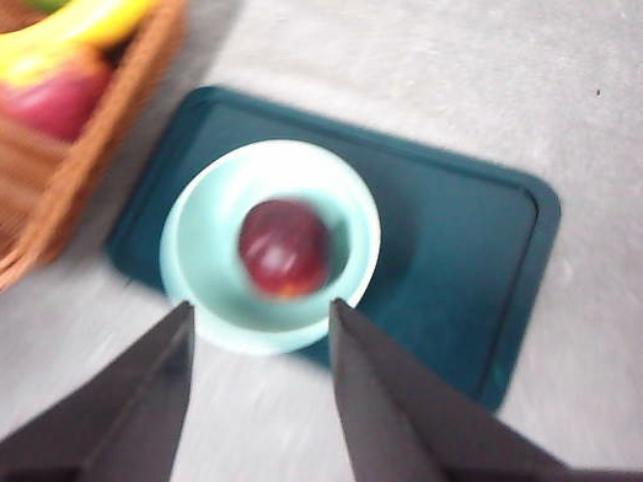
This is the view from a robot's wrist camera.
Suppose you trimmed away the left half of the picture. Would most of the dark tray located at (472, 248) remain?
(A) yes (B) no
A

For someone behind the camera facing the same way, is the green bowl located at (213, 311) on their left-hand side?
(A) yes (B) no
A

